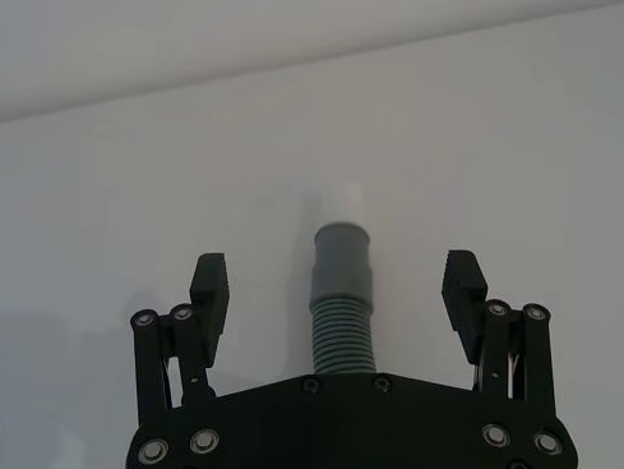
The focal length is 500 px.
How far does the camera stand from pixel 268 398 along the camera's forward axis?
0.11 m

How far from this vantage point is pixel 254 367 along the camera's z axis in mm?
247

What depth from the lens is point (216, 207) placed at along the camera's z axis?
0.29 m

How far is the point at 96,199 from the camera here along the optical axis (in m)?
0.30

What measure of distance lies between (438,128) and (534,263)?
4.10 inches

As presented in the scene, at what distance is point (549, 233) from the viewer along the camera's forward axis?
0.27 meters

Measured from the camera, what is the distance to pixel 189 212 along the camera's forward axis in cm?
29.4

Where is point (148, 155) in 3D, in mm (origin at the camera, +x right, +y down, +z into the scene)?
(-104, -51, 318)

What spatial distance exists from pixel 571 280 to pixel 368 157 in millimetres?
130

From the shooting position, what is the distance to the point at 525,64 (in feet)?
1.10

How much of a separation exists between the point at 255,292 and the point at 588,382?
0.16 m

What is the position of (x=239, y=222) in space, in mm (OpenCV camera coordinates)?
(-41, -7, 287)

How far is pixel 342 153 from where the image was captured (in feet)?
1.01

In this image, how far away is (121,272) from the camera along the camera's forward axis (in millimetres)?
281

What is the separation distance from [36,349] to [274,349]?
0.13 m

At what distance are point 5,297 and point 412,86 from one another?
277mm

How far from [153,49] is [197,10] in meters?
0.04

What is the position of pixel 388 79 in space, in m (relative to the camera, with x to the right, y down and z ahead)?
(0.052, -0.106, 0.338)
